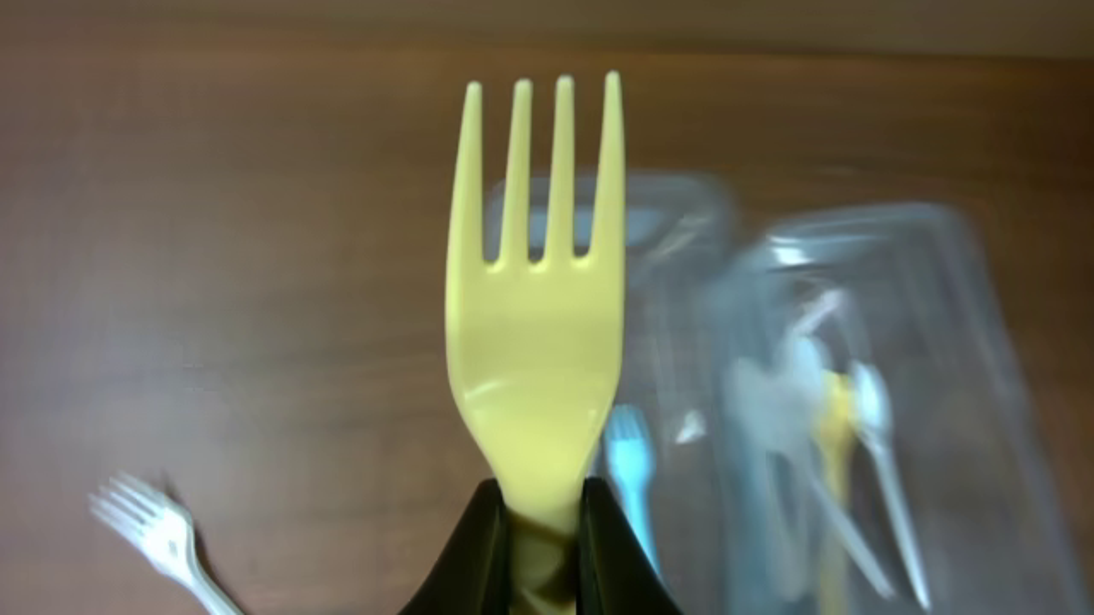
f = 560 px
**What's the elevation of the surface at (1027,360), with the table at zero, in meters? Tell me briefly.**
It's 0.000 m up.

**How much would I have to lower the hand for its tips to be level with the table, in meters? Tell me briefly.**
I'd estimate 0.261 m.

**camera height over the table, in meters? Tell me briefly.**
The camera is at 0.360 m.

